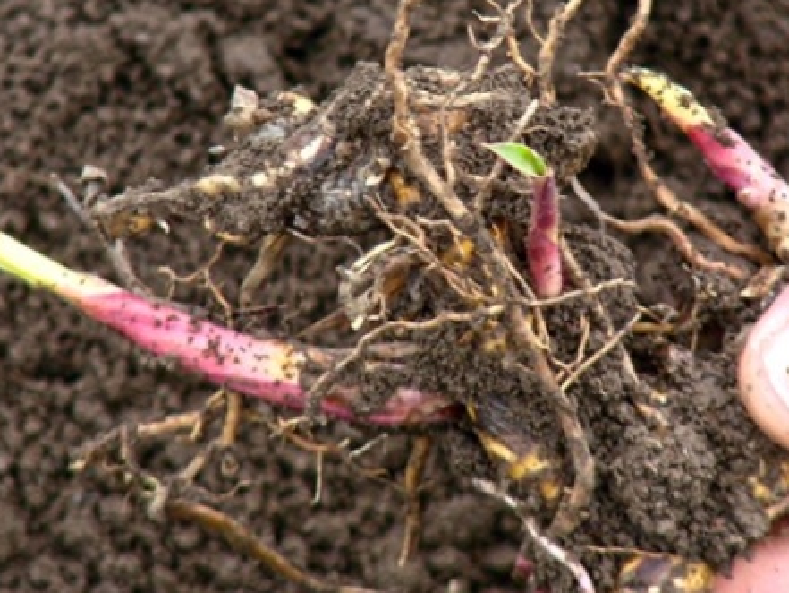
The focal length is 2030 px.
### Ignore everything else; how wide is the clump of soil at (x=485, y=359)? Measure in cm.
6.8 cm.

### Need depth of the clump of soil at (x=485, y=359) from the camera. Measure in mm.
257 mm.

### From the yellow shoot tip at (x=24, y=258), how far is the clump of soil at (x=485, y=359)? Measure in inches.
2.4 in.

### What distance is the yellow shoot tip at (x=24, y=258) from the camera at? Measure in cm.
25.7 cm.

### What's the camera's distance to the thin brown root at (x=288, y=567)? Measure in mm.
282 mm.

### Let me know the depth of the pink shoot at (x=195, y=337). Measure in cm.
25.9 cm.

